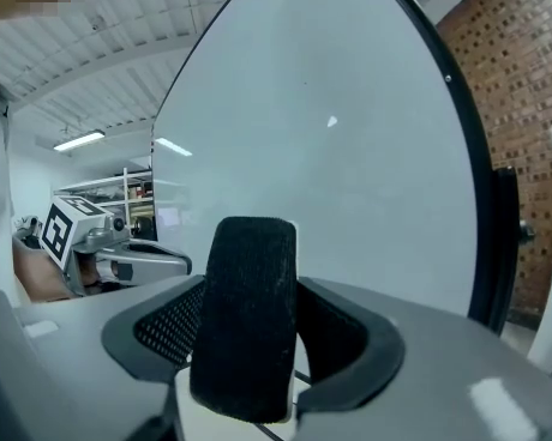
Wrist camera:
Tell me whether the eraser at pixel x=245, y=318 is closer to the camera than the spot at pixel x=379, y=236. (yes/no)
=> yes
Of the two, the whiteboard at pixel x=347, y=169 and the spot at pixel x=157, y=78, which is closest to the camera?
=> the whiteboard at pixel x=347, y=169
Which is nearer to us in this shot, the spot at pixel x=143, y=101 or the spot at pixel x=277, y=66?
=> the spot at pixel x=277, y=66
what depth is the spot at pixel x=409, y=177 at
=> around 17cm
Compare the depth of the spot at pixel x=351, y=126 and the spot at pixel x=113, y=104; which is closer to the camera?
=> the spot at pixel x=351, y=126
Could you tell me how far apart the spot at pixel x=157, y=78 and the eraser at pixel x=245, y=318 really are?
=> around 316cm
